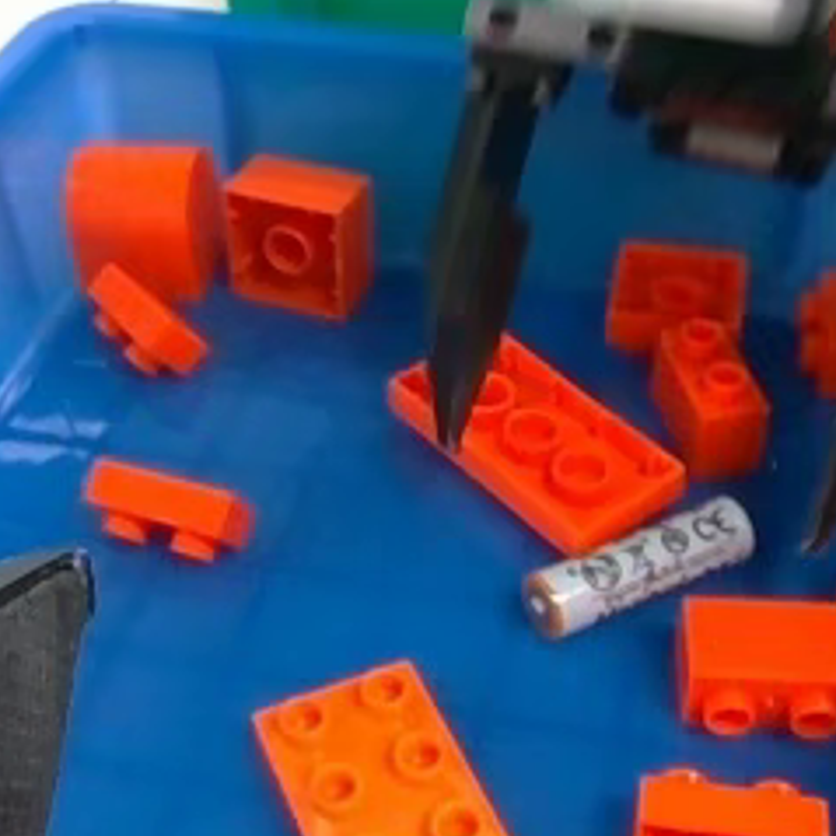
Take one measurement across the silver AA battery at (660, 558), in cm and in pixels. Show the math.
Actual span ≈ 4.7 cm
Endpoints: (531, 612), (751, 522)
Span in pixels = √((751 − 531)² + (612 − 522)²) = 238 px
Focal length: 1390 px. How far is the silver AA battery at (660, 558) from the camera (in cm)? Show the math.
Depth = focal length × actual span ÷ span in pixels = 1390 × 4.7 ÷ 238 = 27.4 cm
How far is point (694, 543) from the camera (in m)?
0.27
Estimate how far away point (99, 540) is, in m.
0.29
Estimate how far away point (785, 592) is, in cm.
27.0
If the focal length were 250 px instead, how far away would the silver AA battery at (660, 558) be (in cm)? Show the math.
Depth = focal length × actual span ÷ span in pixels = 250 × 4.7 ÷ 238 = 4.9 cm
